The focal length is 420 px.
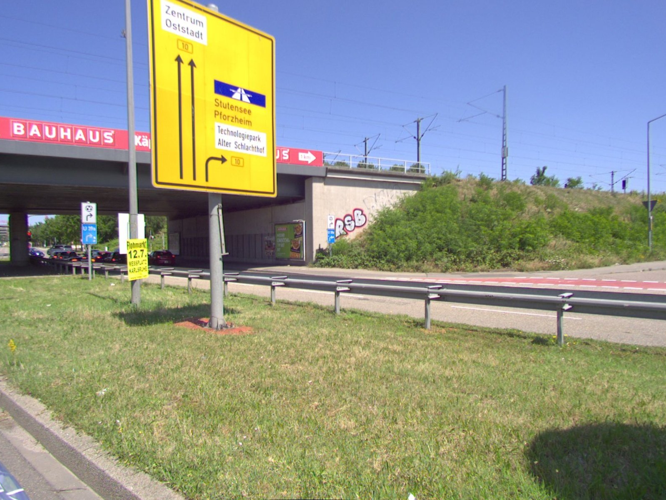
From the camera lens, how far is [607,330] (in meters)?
8.11

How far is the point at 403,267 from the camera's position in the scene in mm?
24328

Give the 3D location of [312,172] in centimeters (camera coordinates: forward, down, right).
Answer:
(2806, -509, -141)

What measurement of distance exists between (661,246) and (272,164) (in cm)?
2888

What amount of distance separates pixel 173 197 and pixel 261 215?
7.80 metres

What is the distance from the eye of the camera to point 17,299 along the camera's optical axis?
12210mm

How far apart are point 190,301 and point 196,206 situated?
25.8 meters

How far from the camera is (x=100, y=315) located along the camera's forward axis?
26.6 ft

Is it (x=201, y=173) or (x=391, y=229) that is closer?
(x=201, y=173)

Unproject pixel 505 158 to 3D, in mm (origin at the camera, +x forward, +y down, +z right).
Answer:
(37603, -7853, 15267)

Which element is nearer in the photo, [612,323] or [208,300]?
[612,323]

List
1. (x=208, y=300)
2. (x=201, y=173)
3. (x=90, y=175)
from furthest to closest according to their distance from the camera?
(x=90, y=175), (x=208, y=300), (x=201, y=173)

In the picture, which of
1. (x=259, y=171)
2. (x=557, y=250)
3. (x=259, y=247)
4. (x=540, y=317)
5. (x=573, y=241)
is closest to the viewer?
(x=259, y=171)

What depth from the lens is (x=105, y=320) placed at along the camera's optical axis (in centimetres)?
774

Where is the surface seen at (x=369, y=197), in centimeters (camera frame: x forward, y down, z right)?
(3093, -376, 267)

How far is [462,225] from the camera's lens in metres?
26.7

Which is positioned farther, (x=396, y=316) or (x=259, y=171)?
(x=396, y=316)

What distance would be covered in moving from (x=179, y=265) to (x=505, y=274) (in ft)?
102

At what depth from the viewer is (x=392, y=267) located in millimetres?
24629

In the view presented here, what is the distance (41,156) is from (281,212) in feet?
51.8

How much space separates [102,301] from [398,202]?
24776 millimetres

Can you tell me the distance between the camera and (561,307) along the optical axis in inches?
243

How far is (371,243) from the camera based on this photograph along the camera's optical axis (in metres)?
28.7
